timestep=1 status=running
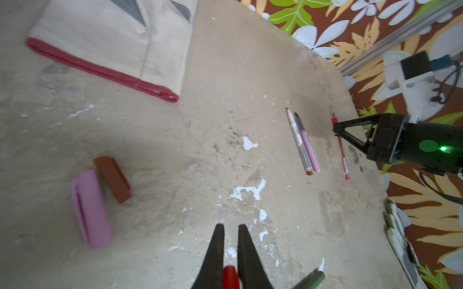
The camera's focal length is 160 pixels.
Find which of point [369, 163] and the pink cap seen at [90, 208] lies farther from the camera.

point [369, 163]

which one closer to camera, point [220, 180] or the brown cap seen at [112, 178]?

the brown cap seen at [112, 178]

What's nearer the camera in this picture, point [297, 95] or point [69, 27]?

point [69, 27]

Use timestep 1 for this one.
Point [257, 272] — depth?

about 0.062 m

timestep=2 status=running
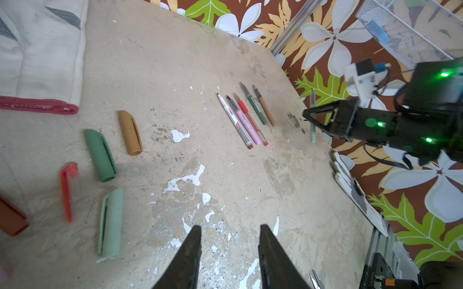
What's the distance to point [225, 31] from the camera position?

about 0.569 m

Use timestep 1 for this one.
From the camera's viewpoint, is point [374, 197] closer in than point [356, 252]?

no

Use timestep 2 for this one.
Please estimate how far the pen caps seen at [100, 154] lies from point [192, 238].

about 0.155 m

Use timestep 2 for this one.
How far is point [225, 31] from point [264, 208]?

about 0.559 m

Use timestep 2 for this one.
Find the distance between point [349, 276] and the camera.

about 0.328 m

